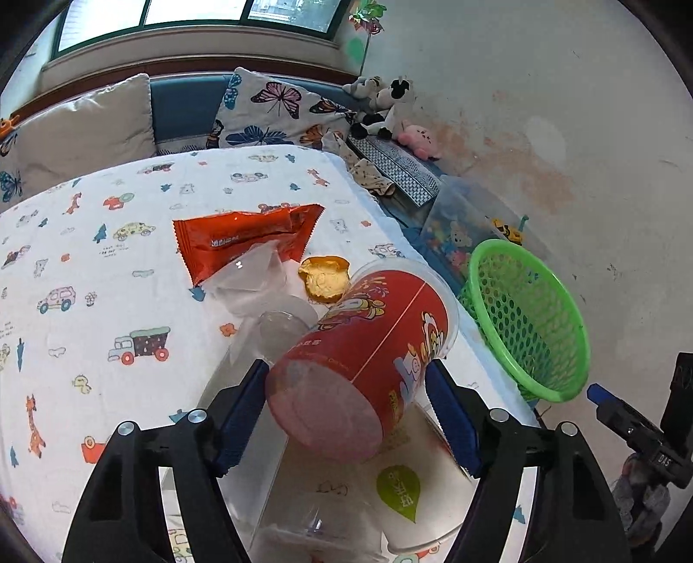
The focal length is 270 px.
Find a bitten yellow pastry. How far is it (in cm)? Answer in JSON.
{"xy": [325, 277], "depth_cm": 23.8}
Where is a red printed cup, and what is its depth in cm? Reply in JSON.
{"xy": [368, 359], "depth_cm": 9.6}
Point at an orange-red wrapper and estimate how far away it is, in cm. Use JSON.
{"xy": [246, 238], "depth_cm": 17.1}
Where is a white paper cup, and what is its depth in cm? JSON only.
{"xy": [415, 497], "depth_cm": 10.3}
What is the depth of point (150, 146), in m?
0.652
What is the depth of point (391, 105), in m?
0.991
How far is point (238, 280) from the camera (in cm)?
18.1
